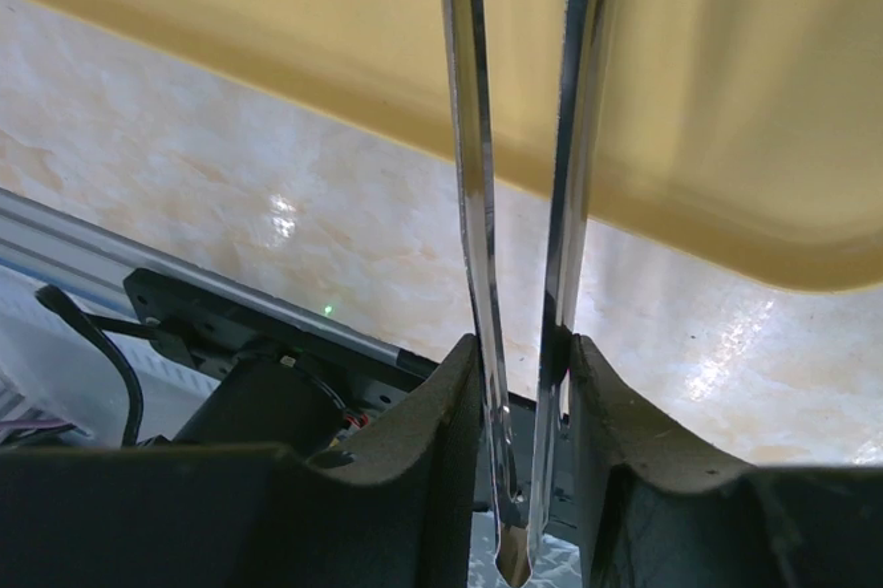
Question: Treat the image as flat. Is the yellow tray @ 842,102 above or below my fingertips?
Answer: above

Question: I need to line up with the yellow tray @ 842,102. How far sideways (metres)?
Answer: right by 0.076

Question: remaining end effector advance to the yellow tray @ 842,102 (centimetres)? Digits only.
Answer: 3.8

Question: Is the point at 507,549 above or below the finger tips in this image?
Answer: below

